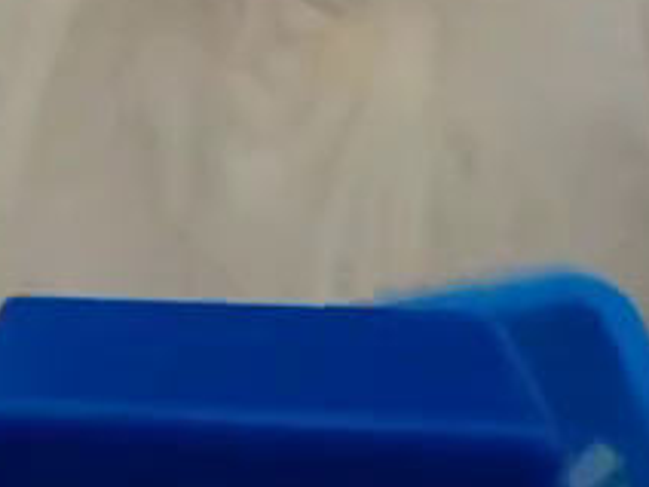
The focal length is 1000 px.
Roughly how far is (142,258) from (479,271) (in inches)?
2.74

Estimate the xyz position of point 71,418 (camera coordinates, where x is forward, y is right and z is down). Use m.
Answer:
(0.059, -0.015, 0.011)

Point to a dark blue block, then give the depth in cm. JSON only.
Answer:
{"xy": [249, 473], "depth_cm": 6.0}

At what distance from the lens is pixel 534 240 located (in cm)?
21.5

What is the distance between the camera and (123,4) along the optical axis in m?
0.263

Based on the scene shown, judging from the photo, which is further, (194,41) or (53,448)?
(194,41)

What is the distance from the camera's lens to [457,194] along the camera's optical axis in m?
0.223

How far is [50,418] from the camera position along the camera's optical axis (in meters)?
0.058

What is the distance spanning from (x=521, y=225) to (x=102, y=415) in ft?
0.551

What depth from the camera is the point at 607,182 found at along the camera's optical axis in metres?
0.224

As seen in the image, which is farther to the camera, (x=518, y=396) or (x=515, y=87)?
(x=515, y=87)

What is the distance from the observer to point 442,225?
21.8cm

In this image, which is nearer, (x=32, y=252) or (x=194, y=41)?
(x=32, y=252)

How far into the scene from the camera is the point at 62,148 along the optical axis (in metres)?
0.232

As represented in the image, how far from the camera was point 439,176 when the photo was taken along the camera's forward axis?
226 mm

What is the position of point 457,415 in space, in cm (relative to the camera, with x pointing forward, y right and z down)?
(6.4, 0.8, 1.1)

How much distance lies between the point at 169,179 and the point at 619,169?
0.312ft

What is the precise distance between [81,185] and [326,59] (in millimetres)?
68
